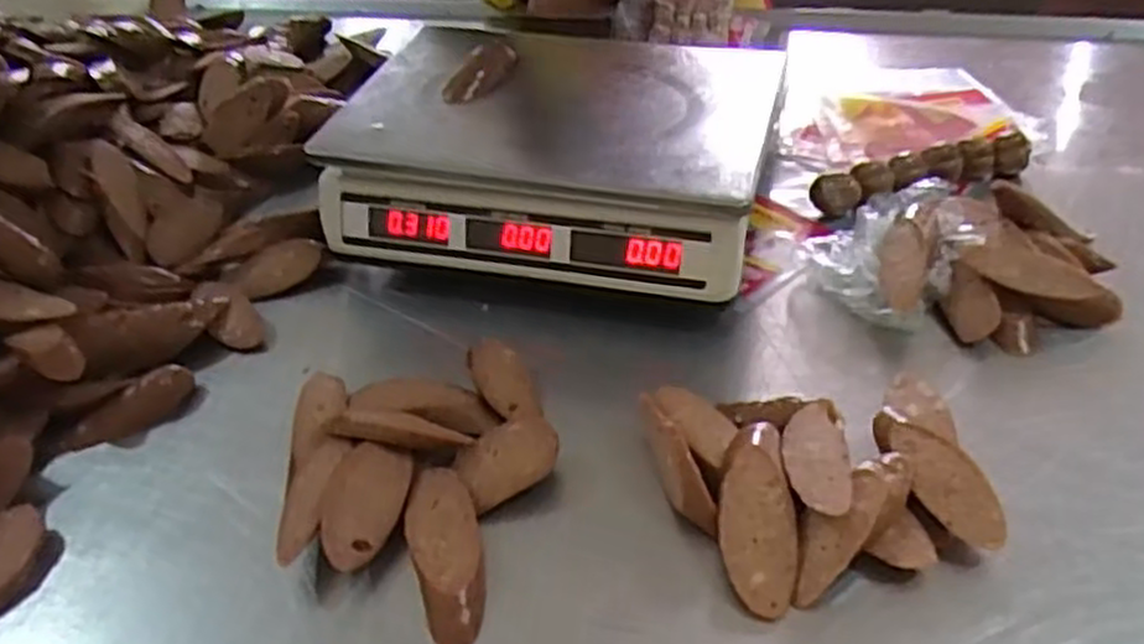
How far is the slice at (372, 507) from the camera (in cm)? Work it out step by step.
Endpoints: (383, 445), (340, 572)
Actual size ~ 7.4 cm
Size in the image = sqrt((383 - 340)**2 + (572 - 445)**2) = 134 px
Focal length ~ 870 px
Distance = focal length * actual size / size in the image = 870 * 7.4 / 134 = 48.0 cm
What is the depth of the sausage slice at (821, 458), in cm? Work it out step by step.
Endpoints: (810, 401), (834, 516)
Actual size ~ 6.5 cm
Size in the image = sqrt((834 - 810)**2 + (516 - 401)**2) = 117 px
Distance = focal length * actual size / size in the image = 870 * 6.5 / 117 = 48.3 cm
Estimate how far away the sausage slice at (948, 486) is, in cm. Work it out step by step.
Endpoints: (891, 423), (1002, 546)
Actual size ~ 9.0 cm
Size in the image = sqrt((1002 - 891)**2 + (546 - 423)**2) = 166 px
Distance = focal length * actual size / size in the image = 870 * 9.0 / 166 = 47.2 cm
